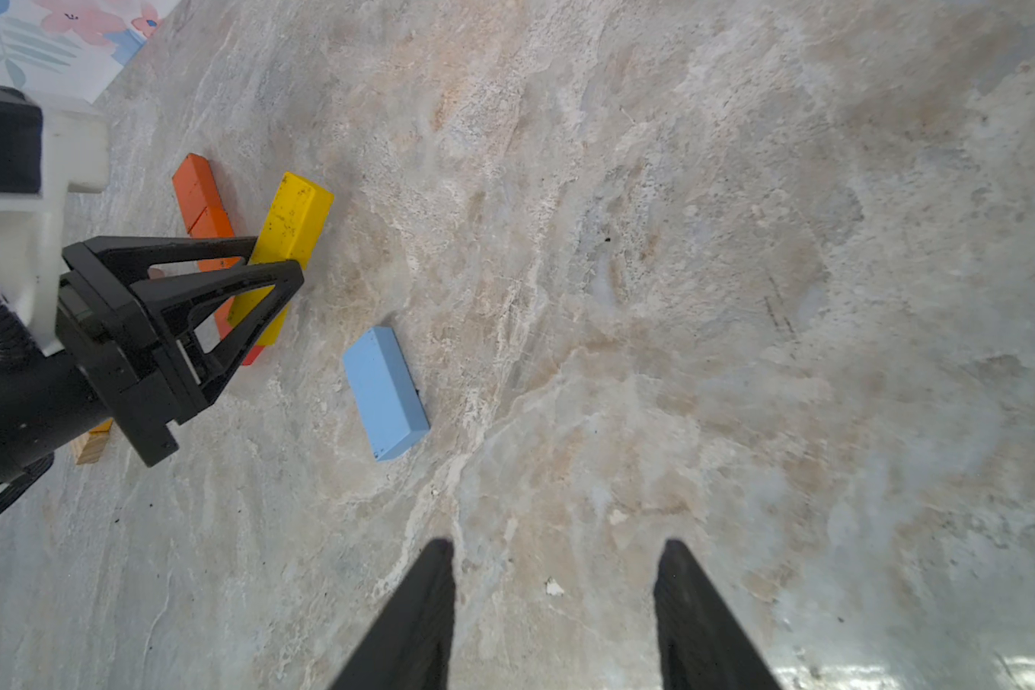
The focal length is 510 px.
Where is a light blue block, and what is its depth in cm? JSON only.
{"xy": [381, 382], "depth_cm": 27.1}
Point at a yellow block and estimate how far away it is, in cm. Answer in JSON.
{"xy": [305, 202], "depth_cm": 28.8}
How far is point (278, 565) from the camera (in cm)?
31.1
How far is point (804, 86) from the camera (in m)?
0.203
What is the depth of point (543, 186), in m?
0.257
